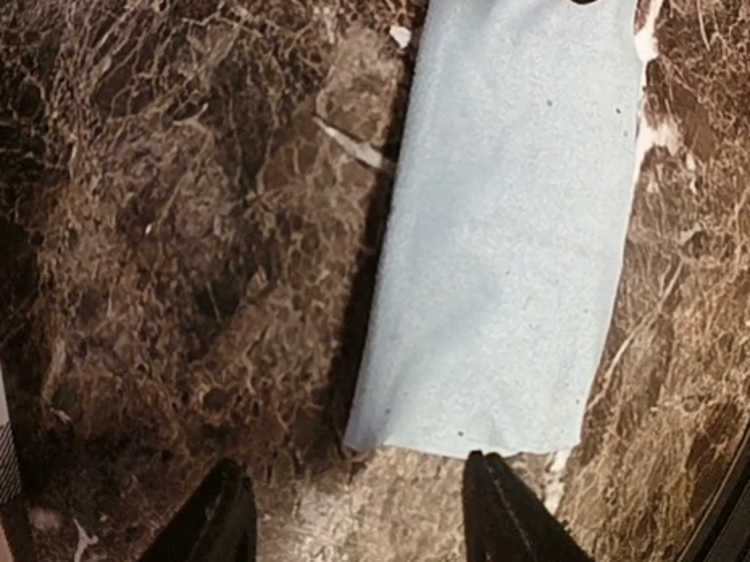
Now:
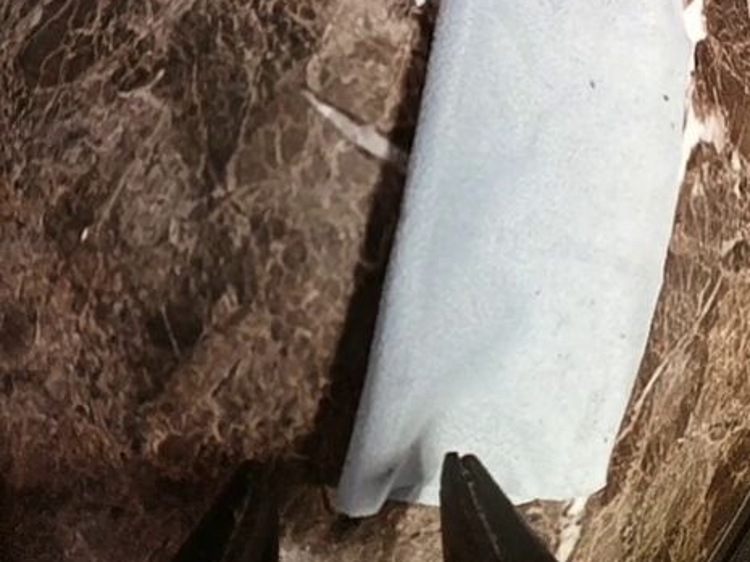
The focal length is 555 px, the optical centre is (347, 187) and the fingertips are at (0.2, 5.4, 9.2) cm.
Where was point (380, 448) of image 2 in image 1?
[379, 396]
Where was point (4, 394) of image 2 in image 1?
[79, 357]
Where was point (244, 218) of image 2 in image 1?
[271, 215]
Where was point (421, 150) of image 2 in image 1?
[405, 159]
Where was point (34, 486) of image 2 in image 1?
[99, 435]
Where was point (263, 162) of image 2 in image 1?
[284, 172]
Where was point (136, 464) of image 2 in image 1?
[184, 413]
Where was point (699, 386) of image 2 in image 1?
[667, 360]
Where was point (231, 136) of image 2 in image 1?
[259, 153]
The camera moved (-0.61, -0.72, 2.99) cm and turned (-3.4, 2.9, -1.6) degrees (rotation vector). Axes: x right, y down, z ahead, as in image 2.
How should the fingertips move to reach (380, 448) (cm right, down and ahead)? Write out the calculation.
In image 1: (379, 396)
Lens distortion: too large to triangulate
Depth by eye ≈ 9.5 cm
Right of the camera ≈ 0.6 cm
Down from the camera ≈ 4.8 cm
From the fingertips = (right, down, depth) - fingertips = (0.6, 4.8, 9.5) - (0.2, 5.4, 9.2) = (0.4, -0.6, 0.3) cm
Would closing now pinch that exact spot? yes
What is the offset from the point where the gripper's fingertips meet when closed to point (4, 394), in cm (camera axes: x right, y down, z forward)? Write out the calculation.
In image 1: (79, 357)
Lens distortion: too large to triangulate
Depth by eye ≈ 8.4 cm
Right of the camera ≈ -6.4 cm
Down from the camera ≈ 3.8 cm
From the fingertips = (right, down, depth) - fingertips = (-6.4, 3.8, 8.4) - (0.2, 5.4, 9.2) = (-6.6, -1.6, -0.8) cm
Would closing now pinch that exact spot? no
